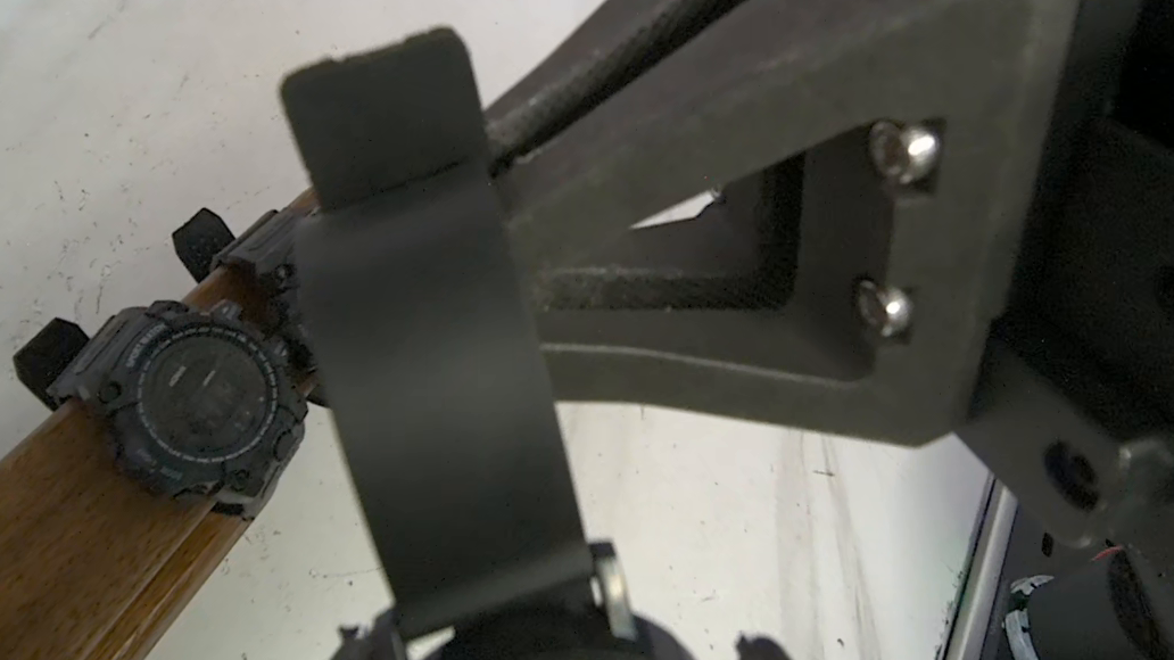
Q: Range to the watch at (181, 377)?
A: 22.1cm
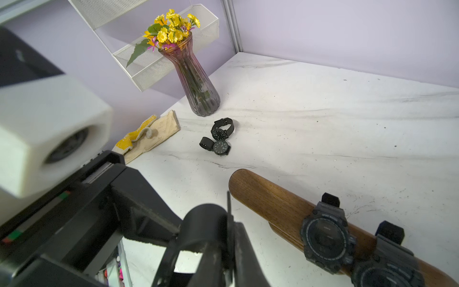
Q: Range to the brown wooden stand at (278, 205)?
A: 22.3cm
